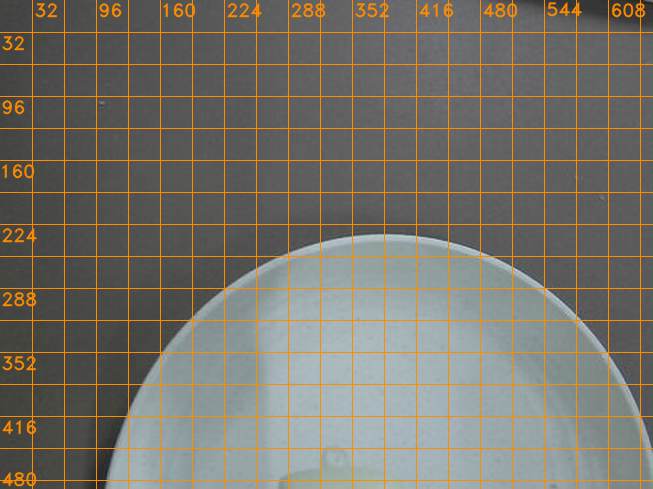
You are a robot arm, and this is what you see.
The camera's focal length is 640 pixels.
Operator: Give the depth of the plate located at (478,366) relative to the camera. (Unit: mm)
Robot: 254 millimetres
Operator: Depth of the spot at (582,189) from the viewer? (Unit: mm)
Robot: 289 millimetres
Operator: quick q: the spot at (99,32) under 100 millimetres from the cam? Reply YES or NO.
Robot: NO
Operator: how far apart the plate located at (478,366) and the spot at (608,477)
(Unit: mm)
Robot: 62 millimetres
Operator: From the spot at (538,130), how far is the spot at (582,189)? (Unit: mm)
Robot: 33 millimetres
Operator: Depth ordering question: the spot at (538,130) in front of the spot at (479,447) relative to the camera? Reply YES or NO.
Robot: NO
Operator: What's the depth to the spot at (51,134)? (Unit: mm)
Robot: 254 millimetres
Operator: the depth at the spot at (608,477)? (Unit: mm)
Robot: 246 millimetres
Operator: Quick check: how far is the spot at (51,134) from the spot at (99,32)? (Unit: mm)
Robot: 50 millimetres
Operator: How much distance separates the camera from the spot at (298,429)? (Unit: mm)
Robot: 241 millimetres
